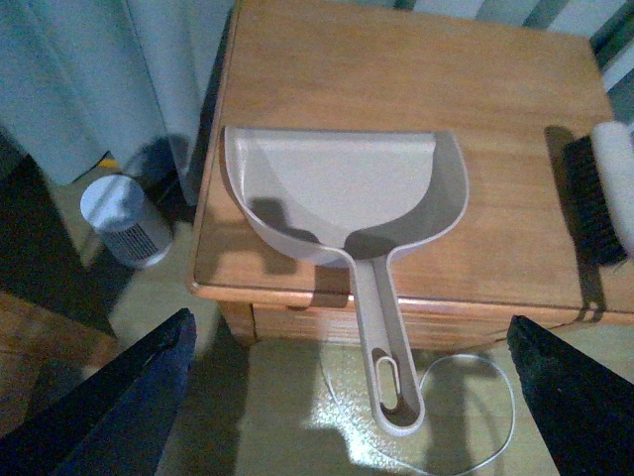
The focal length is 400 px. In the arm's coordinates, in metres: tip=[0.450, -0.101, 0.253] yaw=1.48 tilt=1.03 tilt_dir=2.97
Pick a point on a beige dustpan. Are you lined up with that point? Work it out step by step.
Beige dustpan: at (337, 193)
Where the gripper would land if it went straight down: (256, 440)
Error right in the image ~ 0.045 m
Error up in the image ~ 0.204 m
Image right, in the arm's axes = (cos(yaw), sin(yaw)) = (cos(1.48), sin(1.48)) = (0.091, 0.996)
Image up, in the arm's axes = (-sin(yaw), cos(yaw)) = (-0.996, 0.091)
Move = error right * image right + error up * image up = 0.045 * (0.091, 0.996) + 0.204 * (-0.996, 0.091) = (-0.199, 0.063) m
Target = tip + move = (0.450, -0.101) + (-0.199, 0.063) = (0.251, -0.038) m
Distance to move = sqrt((-0.199)**2 + 0.063**2) = 0.209 m
Lined up (within 0.02 m)? 0.209 >= 0.02, so no
